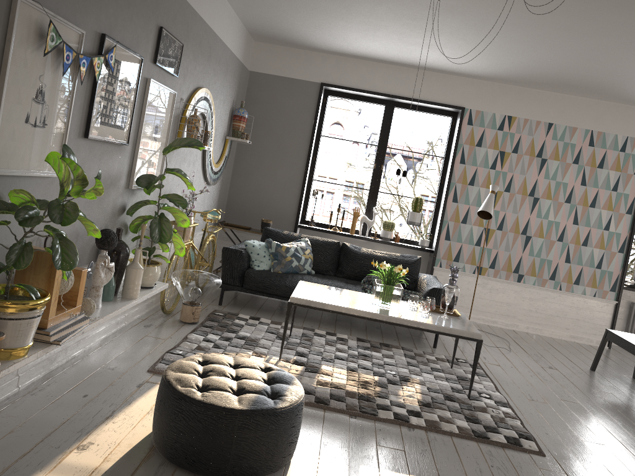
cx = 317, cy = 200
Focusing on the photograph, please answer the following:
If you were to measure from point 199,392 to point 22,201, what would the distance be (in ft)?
4.00

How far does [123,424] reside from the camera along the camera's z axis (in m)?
2.78

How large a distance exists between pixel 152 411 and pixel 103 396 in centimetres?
30

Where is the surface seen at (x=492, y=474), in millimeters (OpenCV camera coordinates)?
(945, 1483, 2969)

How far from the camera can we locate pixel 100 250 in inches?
145

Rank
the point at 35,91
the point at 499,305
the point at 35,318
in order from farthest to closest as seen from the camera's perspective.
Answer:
the point at 499,305 → the point at 35,91 → the point at 35,318

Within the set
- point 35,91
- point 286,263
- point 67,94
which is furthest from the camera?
point 286,263

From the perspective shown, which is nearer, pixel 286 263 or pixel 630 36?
pixel 630 36

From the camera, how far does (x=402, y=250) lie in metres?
7.24

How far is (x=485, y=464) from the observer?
307 centimetres

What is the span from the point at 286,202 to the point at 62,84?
4.37 meters

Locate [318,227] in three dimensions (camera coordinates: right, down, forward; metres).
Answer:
(0.01, 0.35, 7.12)

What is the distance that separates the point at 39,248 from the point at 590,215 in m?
6.29

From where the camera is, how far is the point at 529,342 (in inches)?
249

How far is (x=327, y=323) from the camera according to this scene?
5.52 meters

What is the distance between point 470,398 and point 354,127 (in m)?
34.4

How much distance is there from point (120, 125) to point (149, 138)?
53 cm

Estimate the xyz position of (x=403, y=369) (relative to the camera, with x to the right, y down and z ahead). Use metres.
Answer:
(0.70, 1.37, 4.45)

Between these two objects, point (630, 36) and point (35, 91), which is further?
point (630, 36)

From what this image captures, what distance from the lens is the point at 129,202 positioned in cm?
400

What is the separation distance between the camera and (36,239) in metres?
2.88

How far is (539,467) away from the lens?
3.16 meters

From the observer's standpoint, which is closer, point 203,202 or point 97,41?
point 97,41
